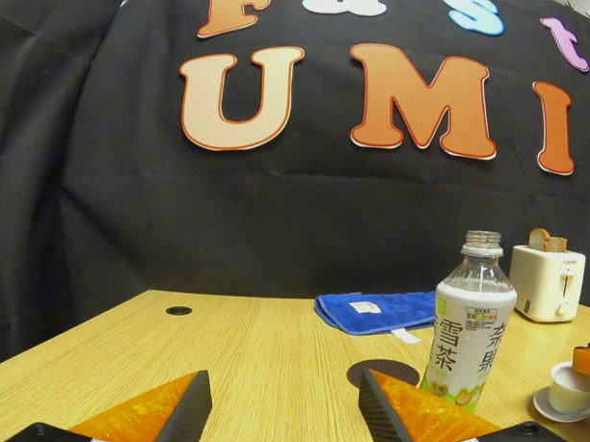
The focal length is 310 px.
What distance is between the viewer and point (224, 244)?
713 mm

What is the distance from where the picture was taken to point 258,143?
2.242 ft

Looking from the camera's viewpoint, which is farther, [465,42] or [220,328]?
[465,42]

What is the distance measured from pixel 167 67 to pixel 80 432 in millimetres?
879

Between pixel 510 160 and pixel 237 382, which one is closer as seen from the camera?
pixel 237 382

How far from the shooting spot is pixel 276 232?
703mm

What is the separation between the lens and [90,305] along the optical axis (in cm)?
69.4

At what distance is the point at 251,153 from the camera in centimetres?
68.8

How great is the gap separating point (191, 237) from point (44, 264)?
15.90 inches

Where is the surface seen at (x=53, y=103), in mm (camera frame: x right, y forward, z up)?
(-603, 547, 358)

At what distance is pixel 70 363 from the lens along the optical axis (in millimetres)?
302

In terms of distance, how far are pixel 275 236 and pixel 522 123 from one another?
0.741m

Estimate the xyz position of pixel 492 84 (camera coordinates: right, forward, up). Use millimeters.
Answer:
(516, 611, 419)

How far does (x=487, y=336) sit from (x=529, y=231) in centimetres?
71.6

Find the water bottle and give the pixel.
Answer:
(473,324)

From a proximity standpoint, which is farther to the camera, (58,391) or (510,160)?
(510,160)

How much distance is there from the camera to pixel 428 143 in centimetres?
64.9

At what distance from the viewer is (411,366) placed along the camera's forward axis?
375mm
